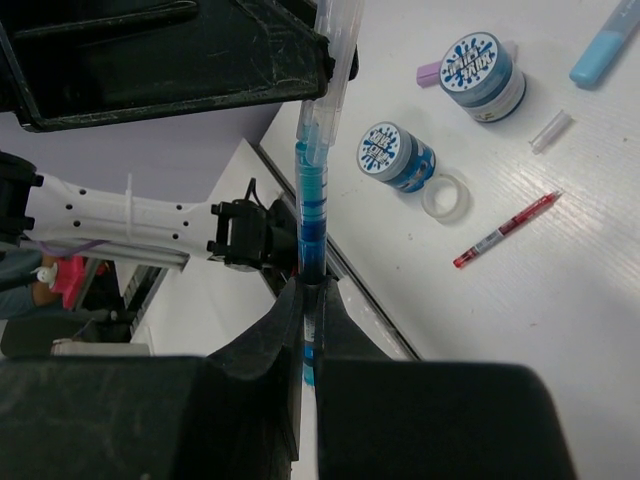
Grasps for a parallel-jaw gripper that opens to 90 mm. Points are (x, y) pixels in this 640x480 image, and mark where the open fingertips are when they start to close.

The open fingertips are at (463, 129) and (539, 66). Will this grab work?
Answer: No

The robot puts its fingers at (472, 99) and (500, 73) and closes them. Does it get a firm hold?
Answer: No

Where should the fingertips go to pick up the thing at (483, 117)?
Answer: [[447, 108], [517, 45]]

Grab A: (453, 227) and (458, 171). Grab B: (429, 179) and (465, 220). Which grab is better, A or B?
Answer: A

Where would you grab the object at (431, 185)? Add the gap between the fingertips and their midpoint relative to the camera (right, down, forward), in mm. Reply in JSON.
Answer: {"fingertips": [[430, 226], [463, 170]], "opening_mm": 71, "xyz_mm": [132, -43, 439]}

